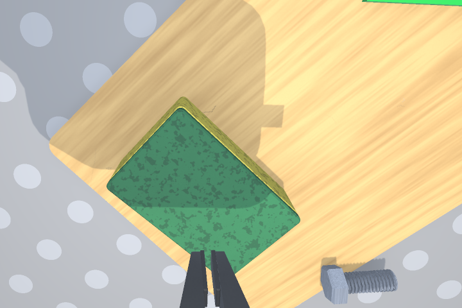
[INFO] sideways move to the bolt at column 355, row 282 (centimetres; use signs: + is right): +11.7
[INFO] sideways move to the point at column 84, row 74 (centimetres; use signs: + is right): -7.3
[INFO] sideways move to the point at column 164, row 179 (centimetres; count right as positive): -2.1
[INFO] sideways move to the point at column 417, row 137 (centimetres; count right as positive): +14.8
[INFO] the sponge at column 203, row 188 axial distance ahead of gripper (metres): 0.054
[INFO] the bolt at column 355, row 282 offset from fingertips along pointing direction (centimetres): 7.0
